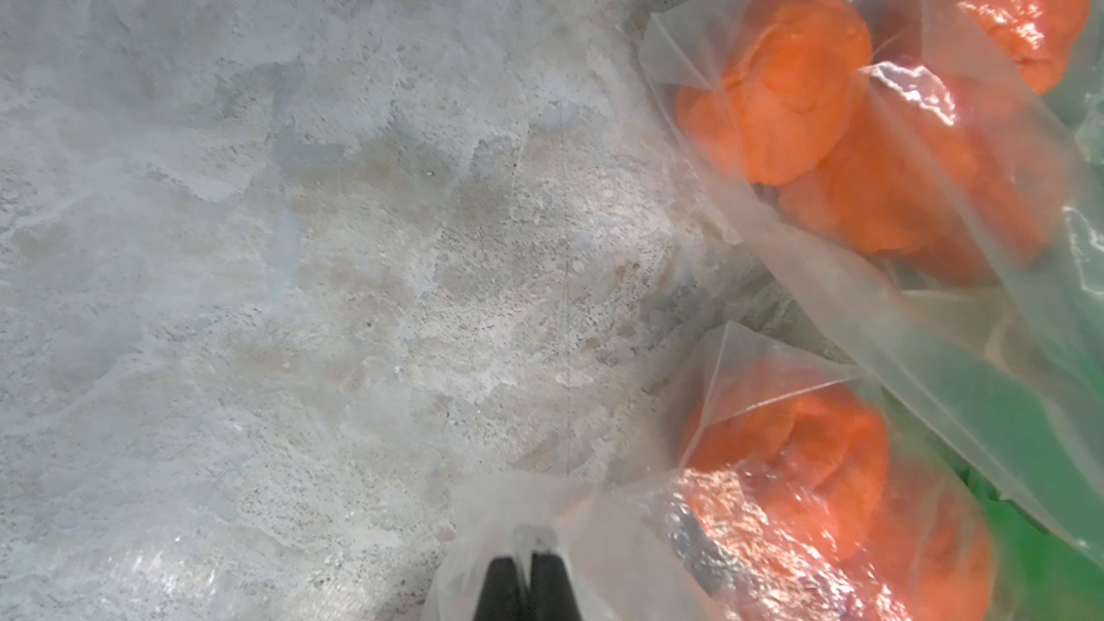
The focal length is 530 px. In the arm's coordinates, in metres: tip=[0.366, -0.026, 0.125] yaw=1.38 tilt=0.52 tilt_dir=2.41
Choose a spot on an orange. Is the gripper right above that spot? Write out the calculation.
Orange: pixel (767, 124)
Spot straight below the gripper: (439, 405)
Gap right in the picture ≈ 0.105 m
Gap up in the picture ≈ 0.095 m
Picture right, in the arm's axes = (cos(yaw), sin(yaw)) = (cos(1.38), sin(1.38)) = (0.190, 0.982)
Picture up, in the arm's axes = (-sin(yaw), cos(yaw)) = (-0.982, 0.190)
Move = gap right × picture right + gap up × picture up = 0.105 × (0.190, 0.982) + 0.095 × (-0.982, 0.190) = (-0.073, 0.121) m
Target = tip + move = (0.366, -0.026) + (-0.073, 0.121) = (0.293, 0.095) m
Distance to move = √((-0.073)² + 0.121²) = 0.141 m
Lined up (within 0.02 m)? 0.141 ≥ 0.02, so no
